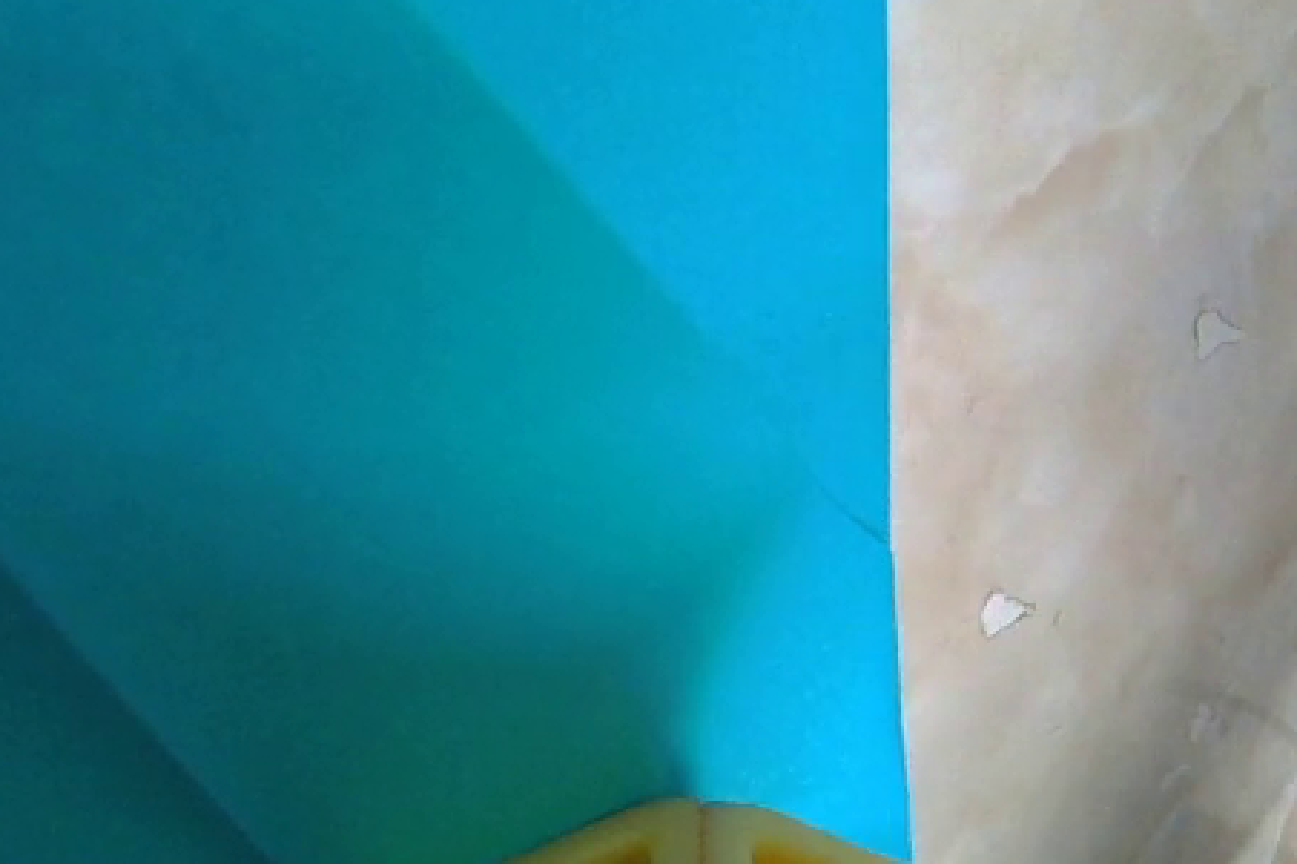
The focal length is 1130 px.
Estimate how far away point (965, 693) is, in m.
0.124
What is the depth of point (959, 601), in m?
0.118
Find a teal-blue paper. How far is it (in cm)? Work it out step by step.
Location: (187, 265)
Edges: (34, 599), (532, 144)
Span in the image = sqrt((532 - 34)**2 + (599 - 144)**2) = 675 px
True span ~ 3.5 cm
Depth = focal length * true span / span in the image = 1130 * 3.5 / 675 = 5.9 cm
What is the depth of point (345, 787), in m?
0.067
